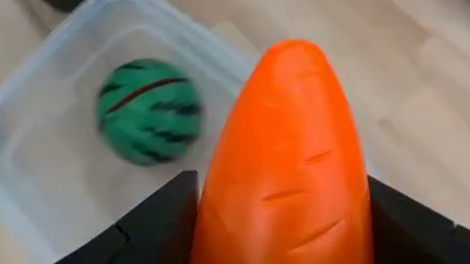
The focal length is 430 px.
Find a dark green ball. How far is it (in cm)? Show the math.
Location: (149, 97)
Endpoints: (149, 59), (149, 164)
Apparent span = 164 - 59 = 105 px
True span ≈ 5.7 cm
Distance from the camera = focal length · true span / apparent span = 430 · 5.7 / 105 = 23.3 cm
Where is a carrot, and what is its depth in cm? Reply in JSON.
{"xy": [282, 263], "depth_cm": 7.4}
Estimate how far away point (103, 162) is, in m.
0.279
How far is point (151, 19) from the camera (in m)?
0.228
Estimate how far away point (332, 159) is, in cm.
8.2
